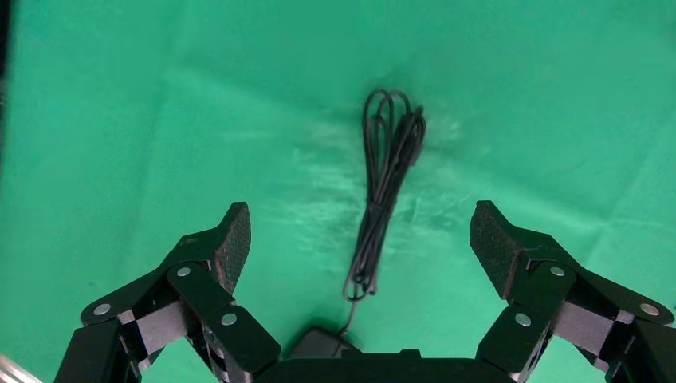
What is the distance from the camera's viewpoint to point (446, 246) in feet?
0.834

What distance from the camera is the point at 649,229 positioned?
26.1 cm

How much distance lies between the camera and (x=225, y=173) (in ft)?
0.765

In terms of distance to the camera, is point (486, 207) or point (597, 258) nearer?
point (486, 207)

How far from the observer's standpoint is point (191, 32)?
21.3 cm

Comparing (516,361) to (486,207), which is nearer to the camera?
(516,361)

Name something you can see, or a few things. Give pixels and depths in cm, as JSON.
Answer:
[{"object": "green cloth", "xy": [120, 120], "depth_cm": 22.2}]

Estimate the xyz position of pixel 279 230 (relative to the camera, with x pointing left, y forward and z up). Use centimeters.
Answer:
(4.3, 24.4, -2.5)

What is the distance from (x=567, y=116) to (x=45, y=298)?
387 mm

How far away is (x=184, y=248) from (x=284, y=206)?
13.1 cm

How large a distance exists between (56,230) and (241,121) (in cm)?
14.9

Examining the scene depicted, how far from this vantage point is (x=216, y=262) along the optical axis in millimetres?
107

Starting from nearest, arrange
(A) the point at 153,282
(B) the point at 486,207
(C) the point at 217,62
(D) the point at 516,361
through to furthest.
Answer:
1. (D) the point at 516,361
2. (A) the point at 153,282
3. (B) the point at 486,207
4. (C) the point at 217,62

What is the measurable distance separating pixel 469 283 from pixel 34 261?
0.311 metres

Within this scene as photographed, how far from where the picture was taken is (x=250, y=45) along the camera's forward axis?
0.710 ft

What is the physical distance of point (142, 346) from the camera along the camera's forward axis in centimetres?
9.2

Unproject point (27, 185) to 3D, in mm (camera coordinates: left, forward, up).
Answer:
(207, 228, 6)

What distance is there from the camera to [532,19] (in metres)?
0.222
